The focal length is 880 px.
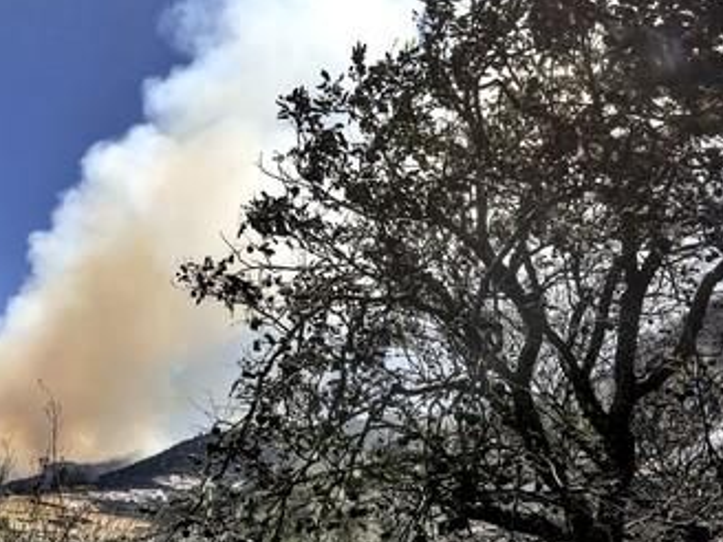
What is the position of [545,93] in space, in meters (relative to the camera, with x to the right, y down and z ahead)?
(1.02, -0.98, 4.79)

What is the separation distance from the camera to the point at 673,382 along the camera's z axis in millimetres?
7391

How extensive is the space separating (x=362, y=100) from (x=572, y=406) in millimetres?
2859

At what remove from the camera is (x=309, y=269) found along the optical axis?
6037mm

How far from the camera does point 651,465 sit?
6.03 meters

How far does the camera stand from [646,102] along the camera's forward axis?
4.23 m

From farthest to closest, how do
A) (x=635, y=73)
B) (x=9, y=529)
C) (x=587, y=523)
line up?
1. (x=9, y=529)
2. (x=587, y=523)
3. (x=635, y=73)

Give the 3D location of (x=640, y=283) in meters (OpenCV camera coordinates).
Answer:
(1.69, 0.07, 5.33)

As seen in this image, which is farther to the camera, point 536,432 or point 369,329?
point 369,329

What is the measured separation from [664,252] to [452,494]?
1.58 metres

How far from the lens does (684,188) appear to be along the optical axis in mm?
4219

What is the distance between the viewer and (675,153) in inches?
164

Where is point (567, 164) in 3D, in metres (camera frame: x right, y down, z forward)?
(1.05, -0.55, 4.44)

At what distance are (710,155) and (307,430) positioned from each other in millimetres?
2822

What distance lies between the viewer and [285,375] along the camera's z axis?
18.7 ft

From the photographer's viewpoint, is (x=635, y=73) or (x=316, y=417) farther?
(x=316, y=417)

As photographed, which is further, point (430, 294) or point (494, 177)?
point (430, 294)

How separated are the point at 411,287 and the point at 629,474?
5.65 ft

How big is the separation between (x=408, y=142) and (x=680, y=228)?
6.38 feet

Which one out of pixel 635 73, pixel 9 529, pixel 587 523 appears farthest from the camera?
pixel 9 529

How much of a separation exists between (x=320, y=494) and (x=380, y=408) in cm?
50

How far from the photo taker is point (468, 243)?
5537mm

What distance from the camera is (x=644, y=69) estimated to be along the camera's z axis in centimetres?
423
